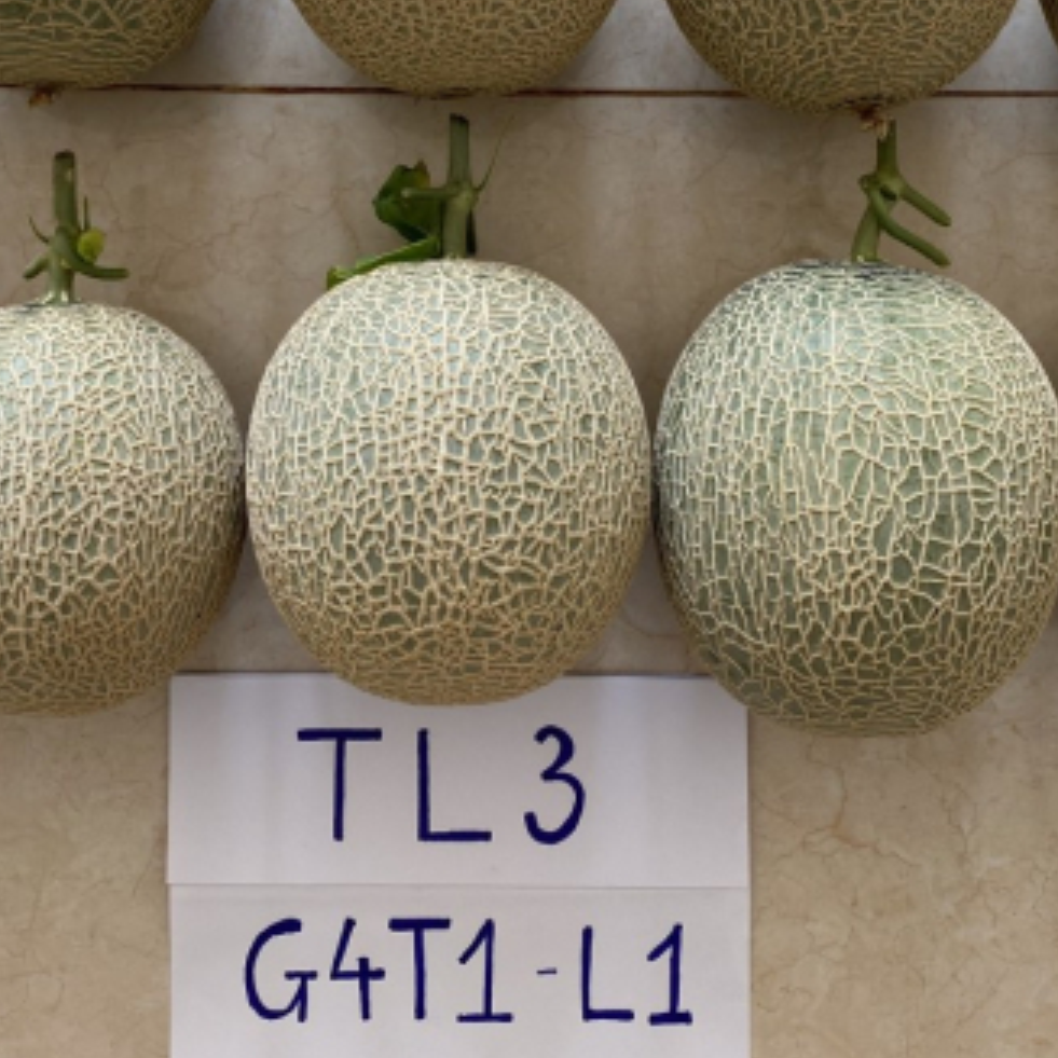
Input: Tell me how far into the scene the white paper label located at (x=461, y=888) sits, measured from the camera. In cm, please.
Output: 78.8
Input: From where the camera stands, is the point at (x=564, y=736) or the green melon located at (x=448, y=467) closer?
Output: green melon located at (x=448, y=467)
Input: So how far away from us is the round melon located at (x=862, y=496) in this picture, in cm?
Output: 67.4
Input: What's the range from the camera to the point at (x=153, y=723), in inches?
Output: 31.3
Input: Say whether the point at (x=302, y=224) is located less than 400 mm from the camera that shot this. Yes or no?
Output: no
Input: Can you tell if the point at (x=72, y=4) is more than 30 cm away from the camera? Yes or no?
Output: yes
